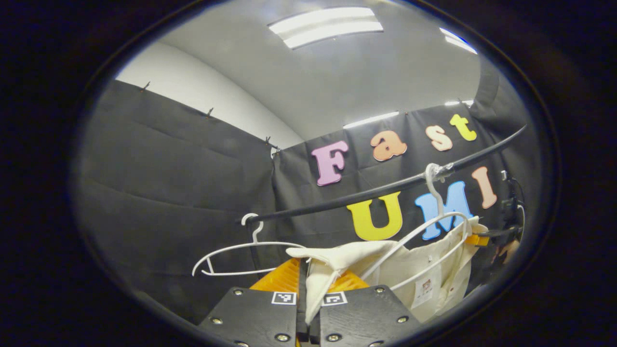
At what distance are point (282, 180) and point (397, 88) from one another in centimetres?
243.2

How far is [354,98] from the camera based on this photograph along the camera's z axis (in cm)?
219.1

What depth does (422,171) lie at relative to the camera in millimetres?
830

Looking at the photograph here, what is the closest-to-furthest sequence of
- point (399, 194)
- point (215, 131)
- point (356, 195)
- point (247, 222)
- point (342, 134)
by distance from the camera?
1. point (356, 195)
2. point (247, 222)
3. point (399, 194)
4. point (215, 131)
5. point (342, 134)

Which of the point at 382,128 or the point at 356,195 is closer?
the point at 356,195

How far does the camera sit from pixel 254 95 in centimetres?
209.4

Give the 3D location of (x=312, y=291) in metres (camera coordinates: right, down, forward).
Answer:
(0.003, 0.084, 0.071)

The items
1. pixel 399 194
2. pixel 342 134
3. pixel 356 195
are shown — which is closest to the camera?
pixel 356 195

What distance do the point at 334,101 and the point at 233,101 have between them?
1602 mm

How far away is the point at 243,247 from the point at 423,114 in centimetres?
175.9

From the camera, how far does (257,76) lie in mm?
1757

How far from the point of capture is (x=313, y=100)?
226.7 cm

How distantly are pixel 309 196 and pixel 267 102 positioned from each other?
2.059 metres

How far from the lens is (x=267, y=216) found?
0.390 m

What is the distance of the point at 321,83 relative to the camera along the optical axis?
6.384 ft

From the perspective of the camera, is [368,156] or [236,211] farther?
[368,156]

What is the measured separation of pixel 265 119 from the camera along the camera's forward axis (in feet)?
6.603

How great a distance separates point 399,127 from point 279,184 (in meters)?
1.137

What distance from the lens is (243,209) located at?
920 millimetres

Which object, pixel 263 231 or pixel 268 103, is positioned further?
pixel 268 103

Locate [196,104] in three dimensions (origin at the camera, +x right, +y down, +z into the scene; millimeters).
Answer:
(-1046, -755, 1026)

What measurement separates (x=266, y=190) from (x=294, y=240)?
50.2cm

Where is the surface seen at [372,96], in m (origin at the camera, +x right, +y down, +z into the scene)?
(1.097, -1.496, 2.106)
